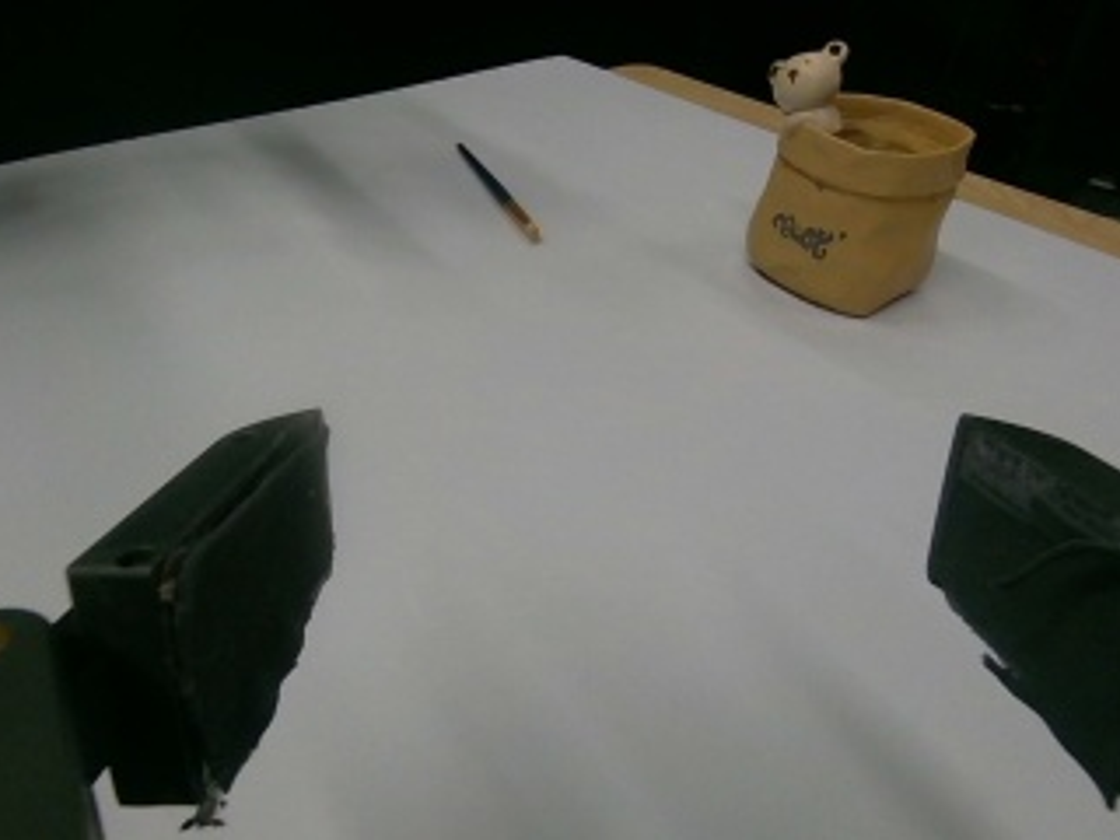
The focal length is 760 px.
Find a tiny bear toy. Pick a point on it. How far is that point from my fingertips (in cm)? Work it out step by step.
Where the fingertips would meet: at (615, 463), depth ≈ 11.2 cm
Tiny bear toy: at (806, 75), depth ≈ 31.5 cm
Forward = object depth - fingertip depth = 31.5 - 11.2 = 20.3 cm
Right of the fingertips ≈ 9.6 cm
Down from the fingertips ≈ -14.9 cm
Straight-line distance = √(forward² + right² + down²) = √(20.3² + 9.6² + (-14.9)²) = 26.9 cm
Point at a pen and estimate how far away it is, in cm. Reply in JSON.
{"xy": [512, 208], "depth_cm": 43.2}
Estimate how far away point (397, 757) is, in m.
0.192
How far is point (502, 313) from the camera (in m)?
0.354
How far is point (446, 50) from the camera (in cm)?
105.2
